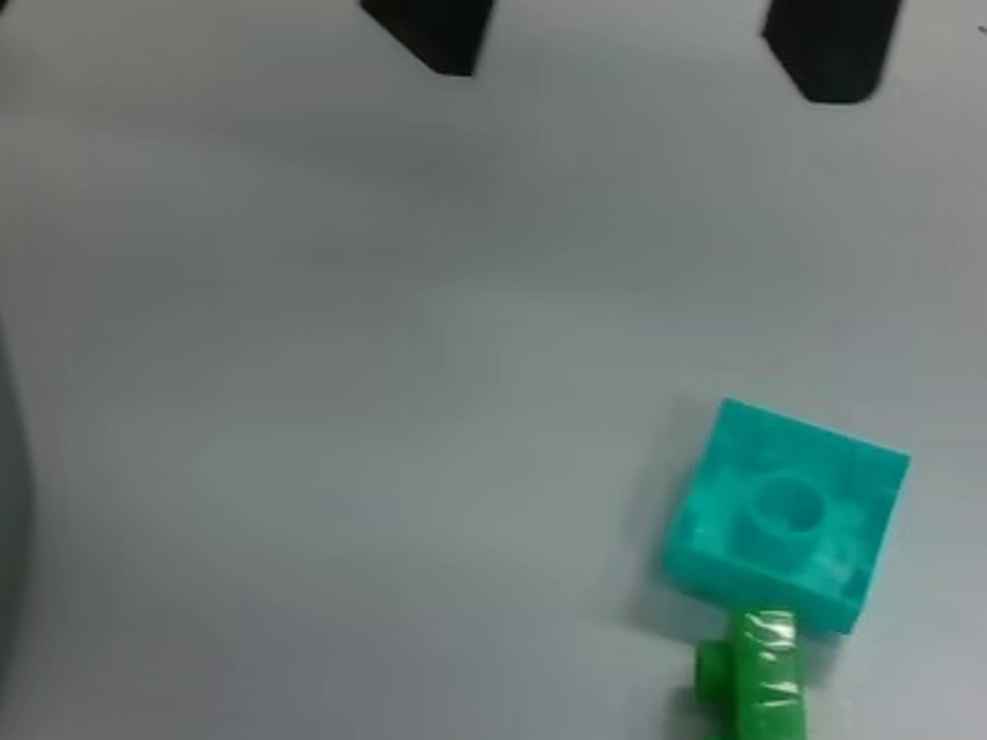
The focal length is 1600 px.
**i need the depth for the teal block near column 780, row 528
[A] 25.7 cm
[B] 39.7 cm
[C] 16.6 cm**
[A]

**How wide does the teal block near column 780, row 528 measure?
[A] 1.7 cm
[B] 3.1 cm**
[B]

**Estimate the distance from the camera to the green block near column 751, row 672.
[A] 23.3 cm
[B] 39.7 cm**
[A]

